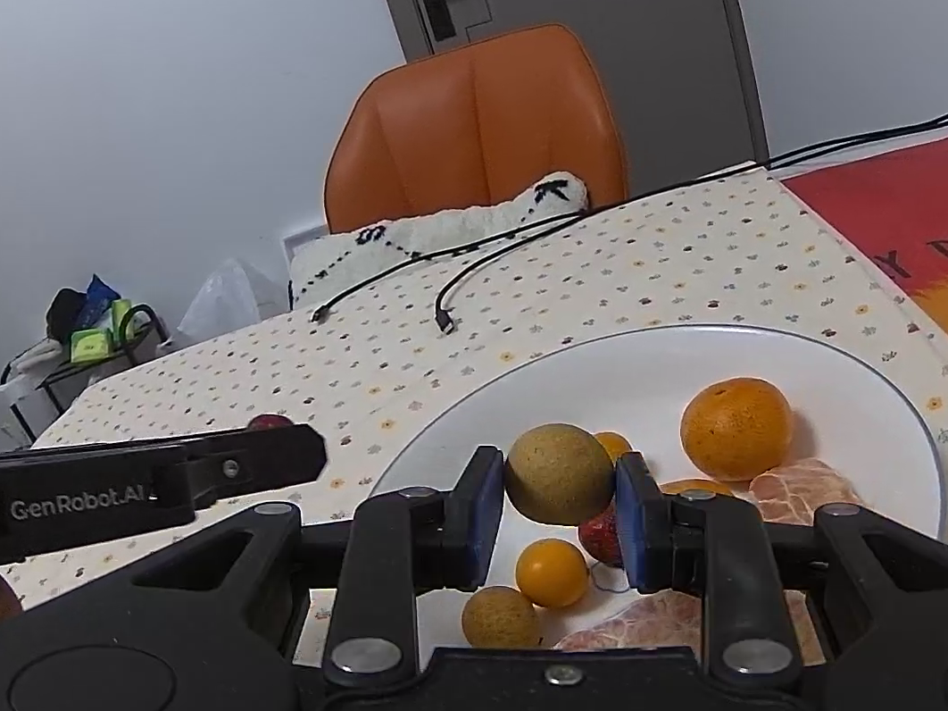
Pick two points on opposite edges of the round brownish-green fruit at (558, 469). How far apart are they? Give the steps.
Actual span ≈ 2.1 cm
Opposite edges: (556, 525), (561, 425)
Span in pixels = √((561 − 556)² + (525 − 425)²) = 100 px
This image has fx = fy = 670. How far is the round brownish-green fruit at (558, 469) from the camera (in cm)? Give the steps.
Distance = focal length × actual span ÷ span in pixels = 670 × 2.1 ÷ 100 = 14.1 cm
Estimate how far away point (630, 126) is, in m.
1.748
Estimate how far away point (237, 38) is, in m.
1.521
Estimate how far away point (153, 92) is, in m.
1.532
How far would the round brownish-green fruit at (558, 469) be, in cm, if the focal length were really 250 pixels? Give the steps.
Distance = focal length × actual span ÷ span in pixels = 250 × 2.1 ÷ 100 = 5.2 cm
